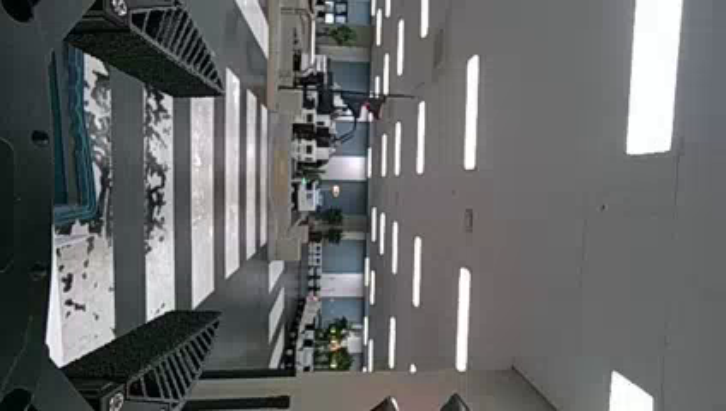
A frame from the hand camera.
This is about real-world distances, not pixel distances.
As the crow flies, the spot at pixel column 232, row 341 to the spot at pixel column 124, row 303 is two hundred forty centimetres.
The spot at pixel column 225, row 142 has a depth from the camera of three hundred eighty-two centimetres.
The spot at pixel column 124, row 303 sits two hundred three centimetres from the camera.
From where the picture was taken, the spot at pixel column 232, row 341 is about four hundred nineteen centimetres away.
